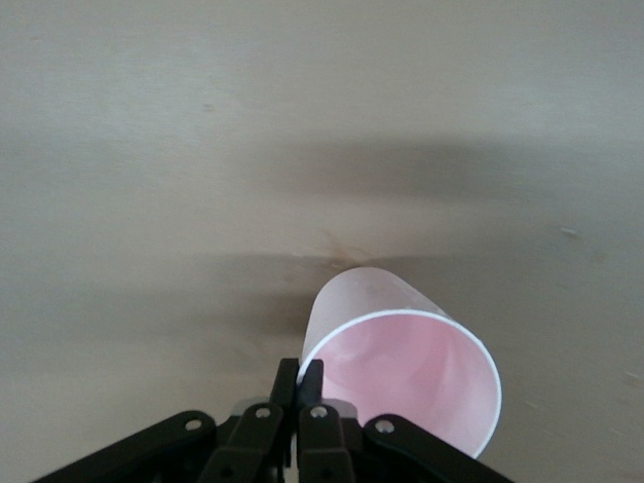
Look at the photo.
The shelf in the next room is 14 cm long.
**Question:** What's the depth to the cup at <406, 366>?
**Answer:** 209 mm.

**Question:** Tell me the distance between the camera and point <5, 163>.
**Answer:** 214 mm.

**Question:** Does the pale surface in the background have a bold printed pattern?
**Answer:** No, it is mostly plain, with a few faint marks and smudges.

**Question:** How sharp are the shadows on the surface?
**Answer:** The shadows are soft and blurry at the edges.

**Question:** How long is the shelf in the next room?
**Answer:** The shelf in the next room is 14 cm long.

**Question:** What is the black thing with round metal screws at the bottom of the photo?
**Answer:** It is the gripper holding the camera's view, with its black fingers closed together.

**Question:** For point <158, 23> and point <413, 453>, whose distance to the camera is larger?
**Answer:** Point <158, 23>.

